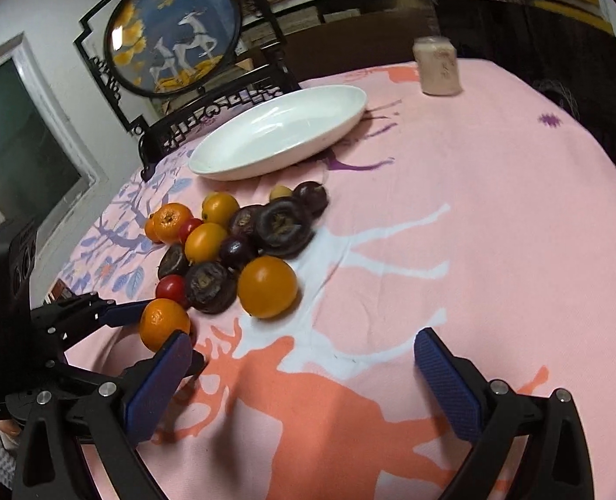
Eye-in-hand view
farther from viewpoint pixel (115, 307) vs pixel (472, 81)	pixel (472, 81)
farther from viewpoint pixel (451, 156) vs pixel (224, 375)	pixel (451, 156)
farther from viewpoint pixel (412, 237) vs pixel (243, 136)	pixel (243, 136)
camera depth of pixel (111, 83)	15.2 inches
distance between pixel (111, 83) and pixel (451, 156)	25.9 inches
